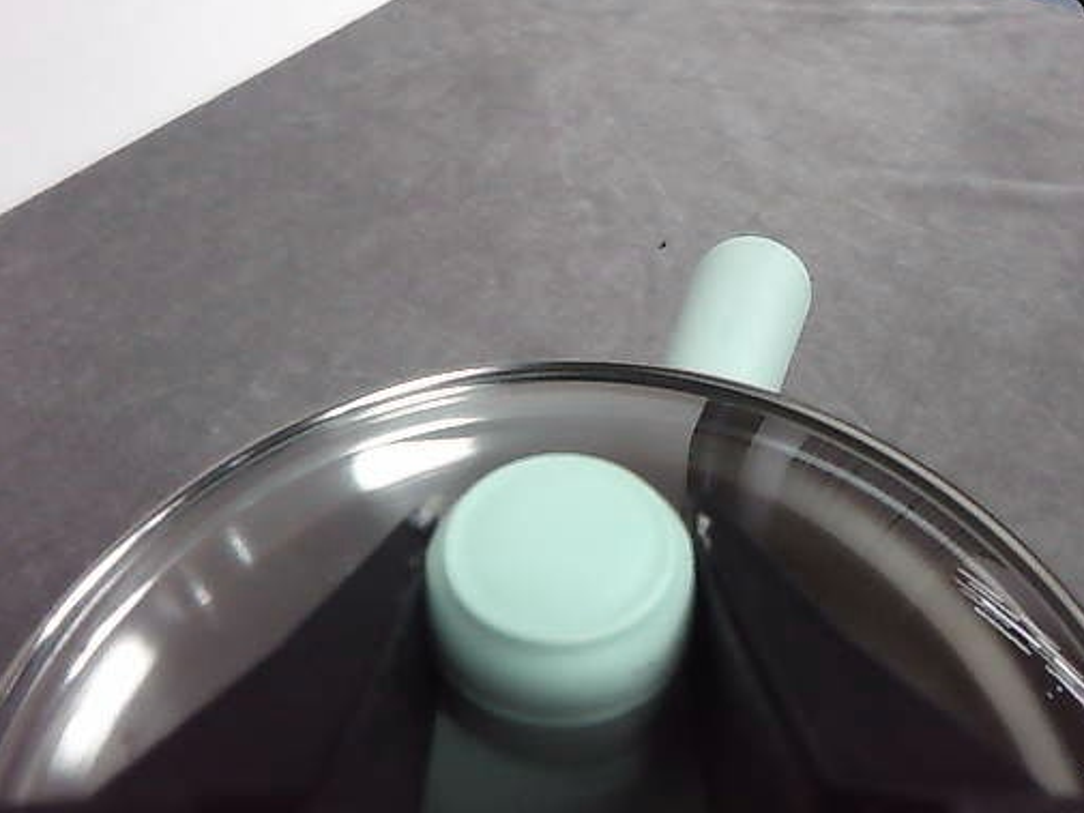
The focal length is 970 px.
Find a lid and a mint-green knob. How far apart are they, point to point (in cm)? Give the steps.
Lid: at (928, 588), depth ~ 16.1 cm
Mint-green knob: at (561, 560), depth ~ 10.7 cm
Gap in the image plane ~ 6.3 cm
Depth gap = 16.1 - 10.7 = 5.4 cm
Total distance = sqrt(gap in the image plane**2 + depth gap**2) = sqrt(6.3**2 + 5.4**2) = 8.3 cm
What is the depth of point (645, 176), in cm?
50.6
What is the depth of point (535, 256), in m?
0.455
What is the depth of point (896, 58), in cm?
60.2
